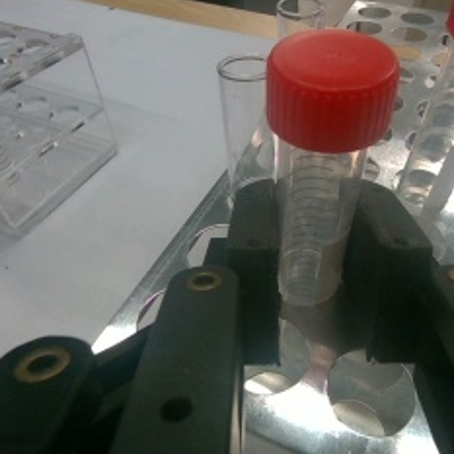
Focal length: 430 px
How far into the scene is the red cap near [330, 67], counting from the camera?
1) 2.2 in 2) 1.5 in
1

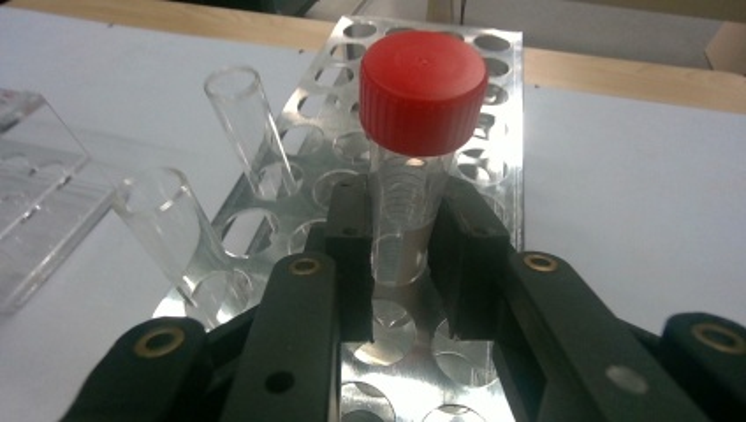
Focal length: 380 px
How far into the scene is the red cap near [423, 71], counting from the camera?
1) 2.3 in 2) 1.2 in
1

